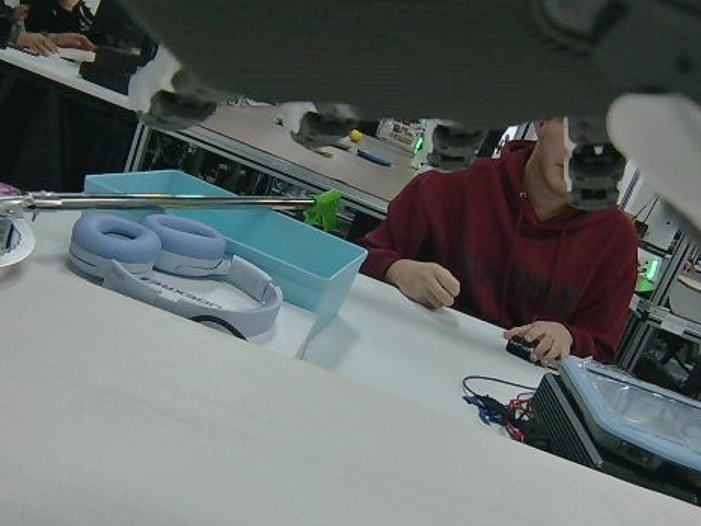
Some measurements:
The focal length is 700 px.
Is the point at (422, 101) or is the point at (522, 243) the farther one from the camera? point at (522, 243)
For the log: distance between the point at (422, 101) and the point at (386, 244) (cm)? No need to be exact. 125
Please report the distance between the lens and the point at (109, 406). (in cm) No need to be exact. 48
